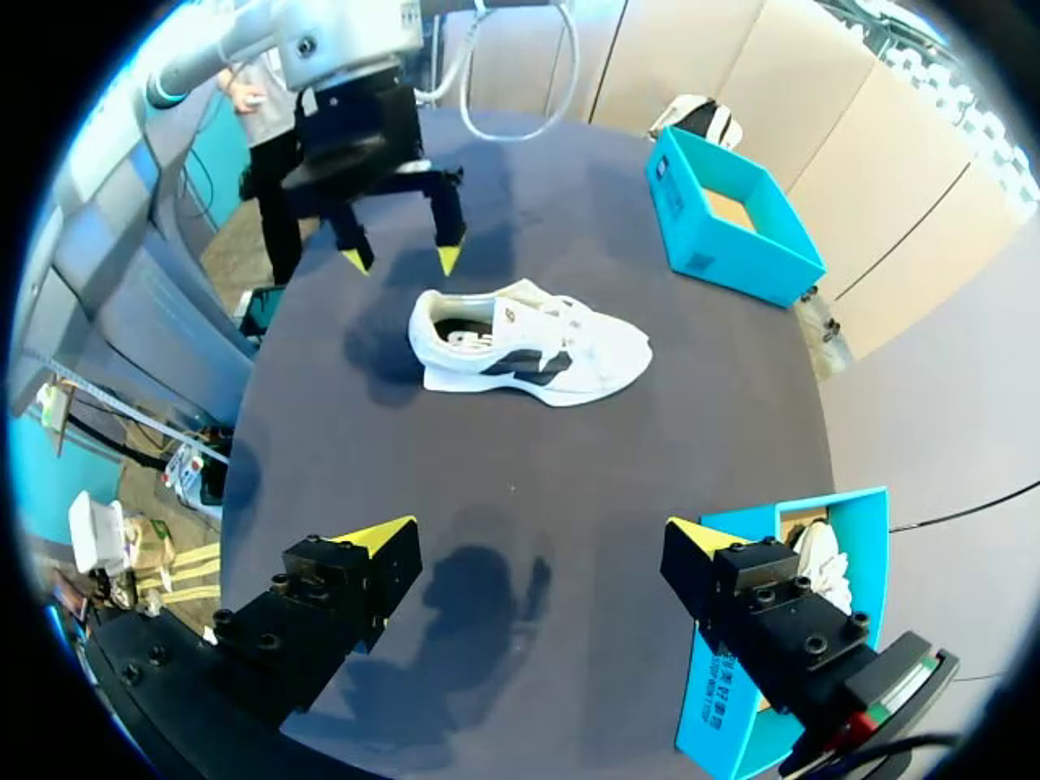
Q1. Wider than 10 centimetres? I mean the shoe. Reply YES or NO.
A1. YES.

